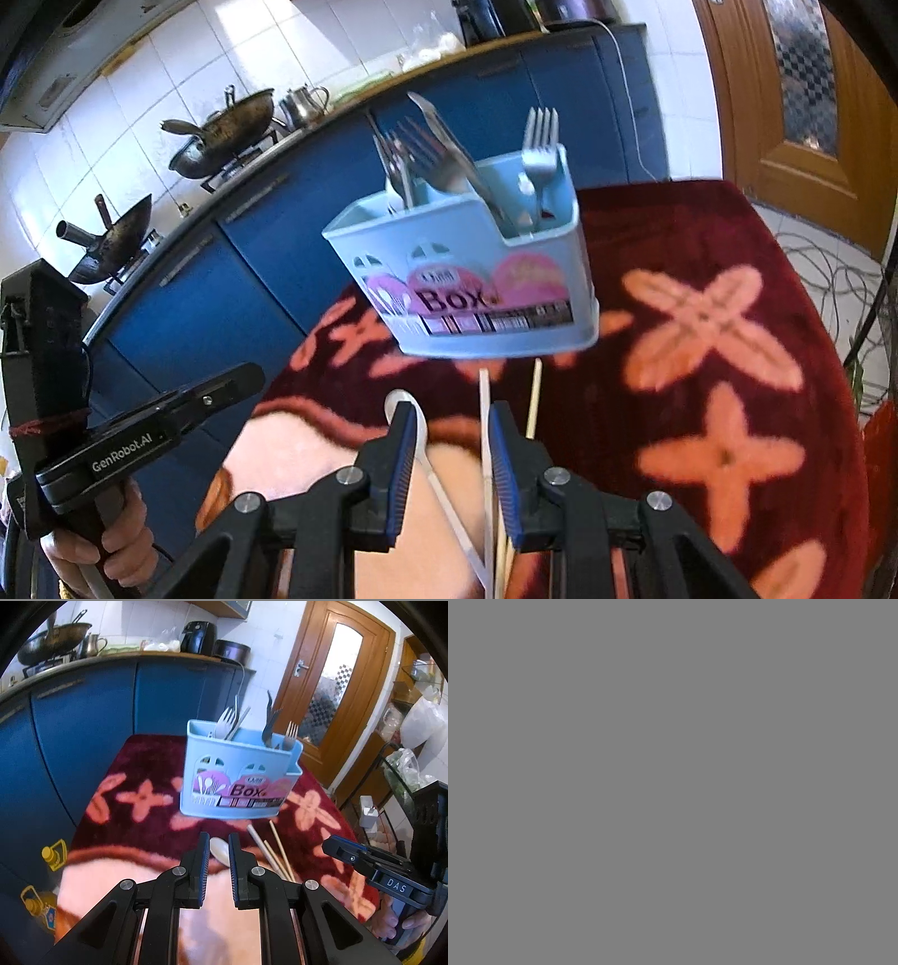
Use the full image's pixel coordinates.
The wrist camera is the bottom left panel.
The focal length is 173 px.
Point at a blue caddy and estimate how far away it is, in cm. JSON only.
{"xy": [237, 774], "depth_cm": 23.8}
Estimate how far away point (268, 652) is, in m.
1.125
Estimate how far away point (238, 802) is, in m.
0.278
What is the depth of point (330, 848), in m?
0.149
